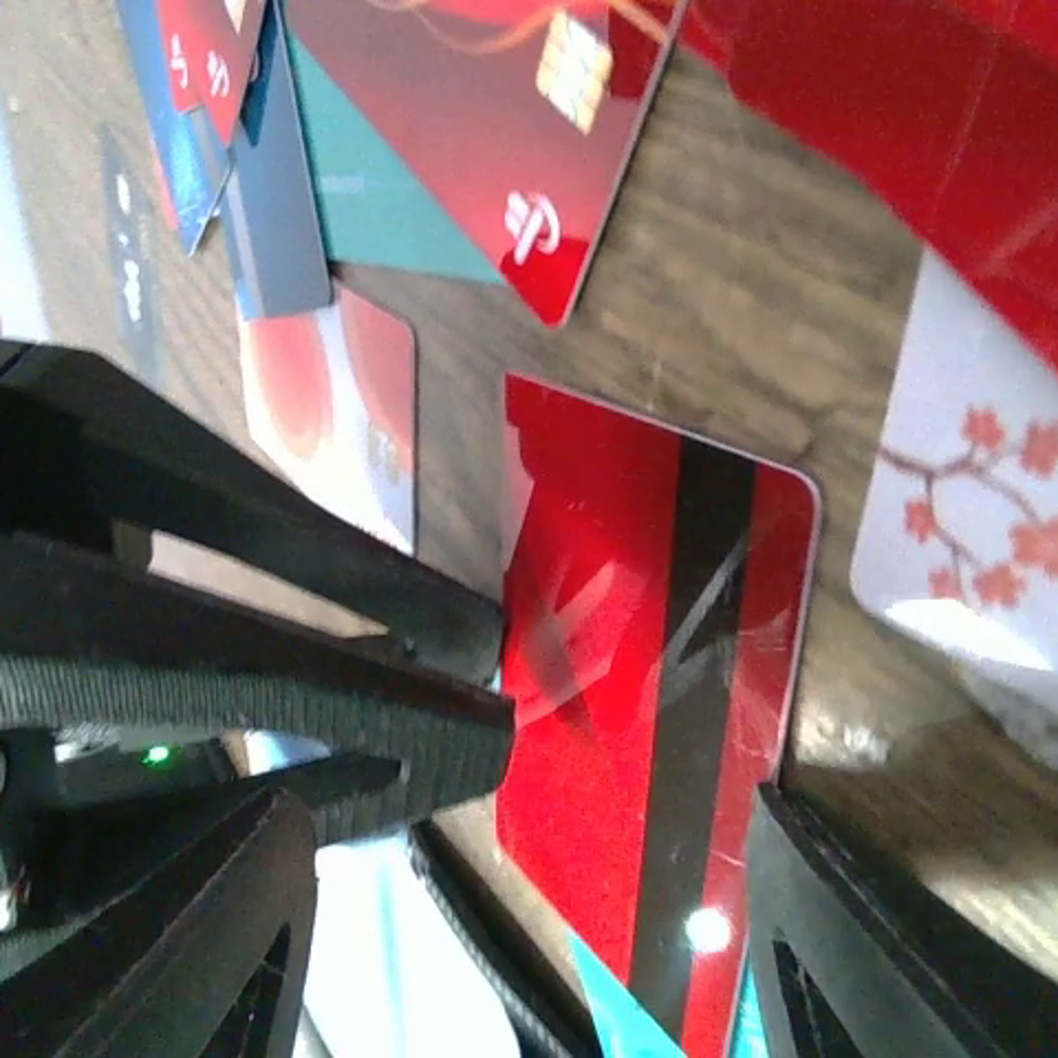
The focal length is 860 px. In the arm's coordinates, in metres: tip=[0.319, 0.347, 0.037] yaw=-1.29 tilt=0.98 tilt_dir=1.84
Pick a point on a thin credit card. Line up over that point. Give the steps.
Thin credit card: at (657, 560)
Where the gripper would land: (684, 764)
Gap right in the image ≈ -0.007 m
Gap up in the image ≈ 0.025 m
Image right, in the arm's axes = (cos(yaw), sin(yaw)) = (cos(-1.29), sin(-1.29)) = (0.277, -0.961)
Image up, in the arm's axes = (-sin(yaw), cos(yaw)) = (0.961, 0.277)
Move = gap right × image right + gap up × image up = -0.007 × (0.277, -0.961) + 0.025 × (0.961, 0.277) = (0.022, 0.014) m
Target = tip + move = (0.319, 0.347) + (0.022, 0.014) = (0.341, 0.361) m
Length of the move = √(0.022² + 0.014²) = 0.026 m
Lined up already (within 0.02 m)? 0.026 ≥ 0.02, so no
